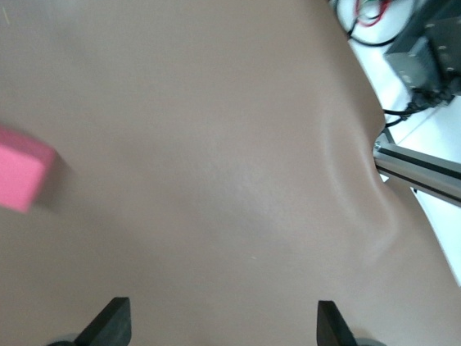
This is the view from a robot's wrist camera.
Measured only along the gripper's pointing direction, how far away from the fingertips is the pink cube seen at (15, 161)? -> About 6.2 inches.
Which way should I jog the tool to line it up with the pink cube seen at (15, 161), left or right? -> Left.
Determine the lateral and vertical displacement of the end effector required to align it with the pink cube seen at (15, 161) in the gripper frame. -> Left 8.6 inches, then up 3.4 inches.
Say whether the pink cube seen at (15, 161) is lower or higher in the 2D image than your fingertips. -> Higher.
